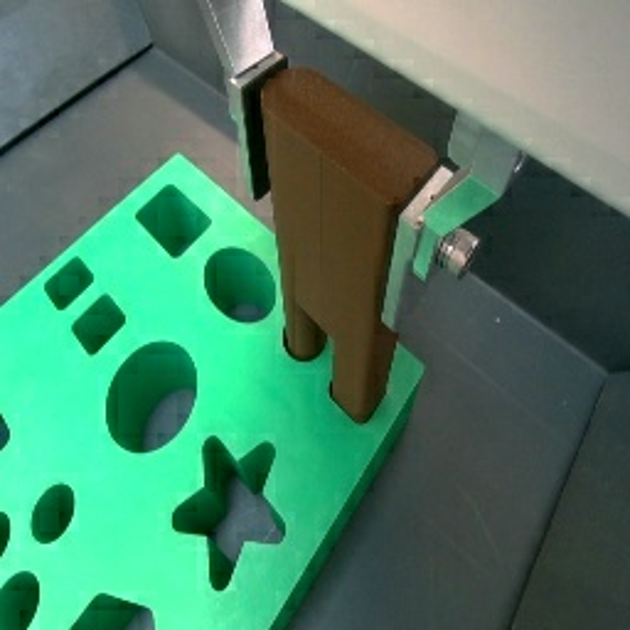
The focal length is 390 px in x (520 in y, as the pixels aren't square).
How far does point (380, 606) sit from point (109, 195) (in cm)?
34.7

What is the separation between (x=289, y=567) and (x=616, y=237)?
232 millimetres

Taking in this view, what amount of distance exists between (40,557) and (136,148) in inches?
12.05

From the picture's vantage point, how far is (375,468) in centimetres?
22.7

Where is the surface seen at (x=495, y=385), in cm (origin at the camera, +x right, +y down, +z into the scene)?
(13.0, 3.7, 26.5)

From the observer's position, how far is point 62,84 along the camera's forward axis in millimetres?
427

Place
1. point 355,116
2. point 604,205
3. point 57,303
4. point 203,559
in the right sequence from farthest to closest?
1. point 57,303
2. point 604,205
3. point 203,559
4. point 355,116

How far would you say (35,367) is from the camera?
23.0cm

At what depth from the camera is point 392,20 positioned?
7.6cm

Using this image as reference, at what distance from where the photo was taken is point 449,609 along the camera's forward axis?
210 millimetres

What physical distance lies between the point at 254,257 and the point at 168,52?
1.048 feet

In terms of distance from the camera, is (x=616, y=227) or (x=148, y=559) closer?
(x=148, y=559)

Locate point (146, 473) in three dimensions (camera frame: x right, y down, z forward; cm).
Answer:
(-8.4, 6.2, 20.0)

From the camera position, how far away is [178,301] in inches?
9.68

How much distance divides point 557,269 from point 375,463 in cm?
16.3

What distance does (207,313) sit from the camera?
9.48 inches

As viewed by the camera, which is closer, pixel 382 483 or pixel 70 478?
pixel 70 478

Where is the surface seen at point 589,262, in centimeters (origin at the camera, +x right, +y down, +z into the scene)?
(17.9, -2.5, 24.2)

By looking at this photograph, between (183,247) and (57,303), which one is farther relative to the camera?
(183,247)

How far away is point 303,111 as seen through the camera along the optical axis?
0.413 feet

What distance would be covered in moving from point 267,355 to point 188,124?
0.27 meters

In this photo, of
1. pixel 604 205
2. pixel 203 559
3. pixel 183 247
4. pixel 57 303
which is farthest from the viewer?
pixel 183 247

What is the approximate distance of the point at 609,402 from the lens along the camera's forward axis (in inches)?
9.53
